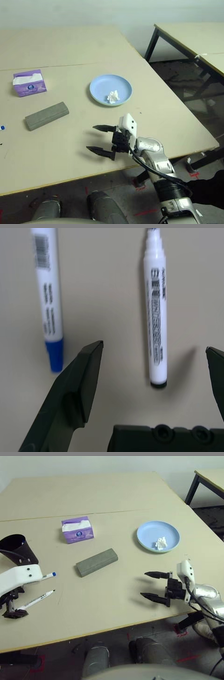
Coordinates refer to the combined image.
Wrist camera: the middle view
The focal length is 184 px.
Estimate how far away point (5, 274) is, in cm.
14.0
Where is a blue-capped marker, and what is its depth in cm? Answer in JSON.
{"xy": [49, 298], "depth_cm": 13.6}
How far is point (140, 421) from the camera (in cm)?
19.5
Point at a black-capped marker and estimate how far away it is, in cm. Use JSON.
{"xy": [156, 316], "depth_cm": 12.9}
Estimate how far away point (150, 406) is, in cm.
18.4
